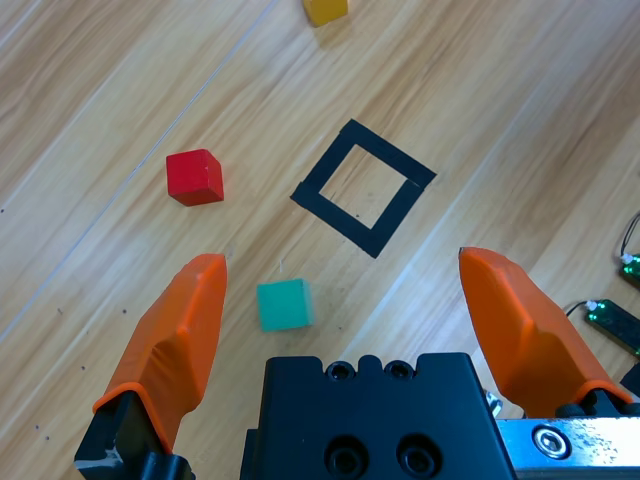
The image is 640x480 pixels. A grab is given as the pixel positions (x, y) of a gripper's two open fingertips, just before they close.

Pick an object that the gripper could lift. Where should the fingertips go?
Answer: [[255, 310], [322, 300]]

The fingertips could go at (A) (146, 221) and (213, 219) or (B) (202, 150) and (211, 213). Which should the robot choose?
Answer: B

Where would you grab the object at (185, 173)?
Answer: [[172, 202], [219, 154]]

